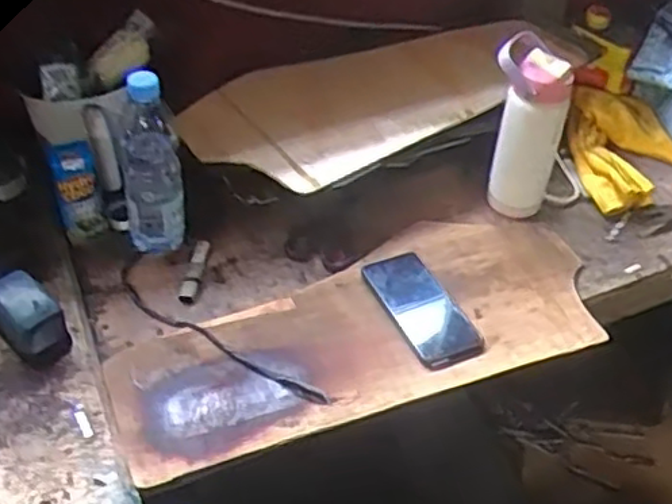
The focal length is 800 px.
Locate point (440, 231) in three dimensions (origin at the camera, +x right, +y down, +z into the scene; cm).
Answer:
(13.1, -2.6, 101.0)

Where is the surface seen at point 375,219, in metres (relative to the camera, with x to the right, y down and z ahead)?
(0.050, -0.042, 1.025)

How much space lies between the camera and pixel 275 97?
1.04 metres

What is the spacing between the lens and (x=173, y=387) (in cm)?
82.6

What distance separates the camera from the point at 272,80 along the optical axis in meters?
1.03

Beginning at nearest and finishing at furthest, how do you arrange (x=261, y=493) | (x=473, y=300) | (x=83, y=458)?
(x=83, y=458) → (x=473, y=300) → (x=261, y=493)

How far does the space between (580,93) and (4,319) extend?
0.84 m

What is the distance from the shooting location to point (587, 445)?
167.3cm

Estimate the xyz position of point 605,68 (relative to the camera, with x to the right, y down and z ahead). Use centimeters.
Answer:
(41.0, -28.0, 121.7)

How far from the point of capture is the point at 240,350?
0.86 metres

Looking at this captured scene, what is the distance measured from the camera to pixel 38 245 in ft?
3.08

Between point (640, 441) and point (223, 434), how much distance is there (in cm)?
119.1

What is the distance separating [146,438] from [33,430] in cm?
10.8

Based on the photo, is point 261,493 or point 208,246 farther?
point 261,493

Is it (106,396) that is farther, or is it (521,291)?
(521,291)

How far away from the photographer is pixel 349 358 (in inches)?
33.58

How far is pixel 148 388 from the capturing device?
827mm

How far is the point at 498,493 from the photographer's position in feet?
4.93

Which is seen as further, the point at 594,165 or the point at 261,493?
the point at 261,493

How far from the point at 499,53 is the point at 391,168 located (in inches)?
7.78

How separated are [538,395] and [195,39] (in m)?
1.04

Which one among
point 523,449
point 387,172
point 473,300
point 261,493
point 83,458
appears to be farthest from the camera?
point 523,449

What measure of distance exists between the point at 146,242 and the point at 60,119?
0.621 ft
